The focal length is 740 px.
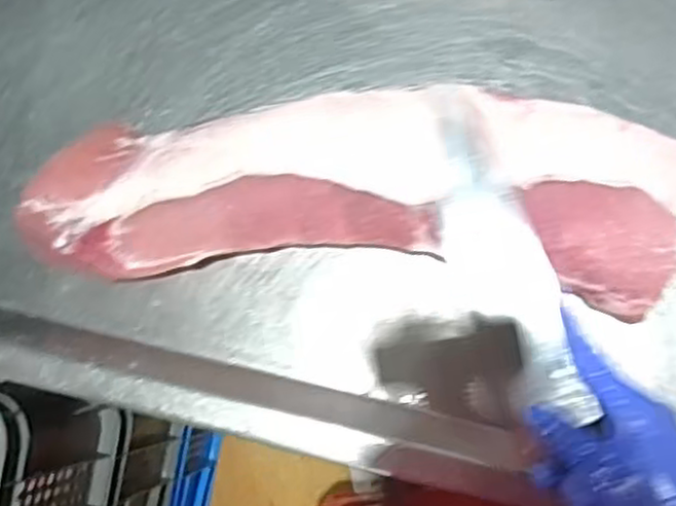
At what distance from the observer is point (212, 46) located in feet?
1.980

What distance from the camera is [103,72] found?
613 mm

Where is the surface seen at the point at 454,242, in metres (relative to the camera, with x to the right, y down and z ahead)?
(0.082, -0.007, 0.518)

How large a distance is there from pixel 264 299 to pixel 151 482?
656 millimetres

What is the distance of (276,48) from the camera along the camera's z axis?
59.9 cm

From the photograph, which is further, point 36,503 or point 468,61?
point 36,503

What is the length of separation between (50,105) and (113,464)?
49.8cm

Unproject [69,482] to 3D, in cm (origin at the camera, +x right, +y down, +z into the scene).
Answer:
(-31.0, 26.4, 83.2)

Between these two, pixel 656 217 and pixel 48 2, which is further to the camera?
pixel 48 2

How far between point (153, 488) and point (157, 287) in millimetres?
635

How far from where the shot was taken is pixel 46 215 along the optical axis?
0.533 metres

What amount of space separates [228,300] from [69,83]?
0.231m

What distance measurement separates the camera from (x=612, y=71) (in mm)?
567

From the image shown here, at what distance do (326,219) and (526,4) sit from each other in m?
0.229

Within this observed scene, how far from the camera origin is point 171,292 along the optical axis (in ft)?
1.888

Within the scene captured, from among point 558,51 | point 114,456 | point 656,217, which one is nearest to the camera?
point 656,217

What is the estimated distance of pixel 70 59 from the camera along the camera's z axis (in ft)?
2.022

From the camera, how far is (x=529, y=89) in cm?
57.3

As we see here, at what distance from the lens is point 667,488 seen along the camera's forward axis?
1.316 feet

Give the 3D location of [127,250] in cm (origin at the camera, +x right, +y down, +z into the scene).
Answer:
(-15.5, -0.2, 54.0)

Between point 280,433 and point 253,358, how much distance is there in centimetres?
6.5

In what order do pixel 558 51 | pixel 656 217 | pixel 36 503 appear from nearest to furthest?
pixel 656 217 → pixel 558 51 → pixel 36 503

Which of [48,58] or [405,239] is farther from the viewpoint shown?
[48,58]
